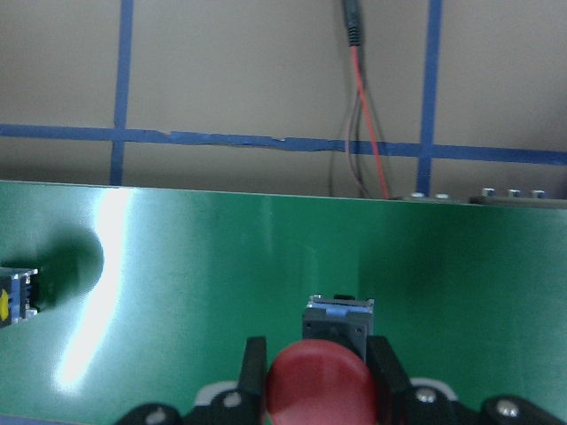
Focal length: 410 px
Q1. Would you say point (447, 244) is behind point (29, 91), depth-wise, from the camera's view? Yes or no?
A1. no

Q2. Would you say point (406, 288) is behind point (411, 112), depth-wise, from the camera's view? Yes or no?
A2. no

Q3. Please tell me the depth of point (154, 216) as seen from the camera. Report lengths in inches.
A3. The depth is 9.9 inches.

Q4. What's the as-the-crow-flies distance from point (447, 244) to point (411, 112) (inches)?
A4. Somewhere around 4.6 inches.

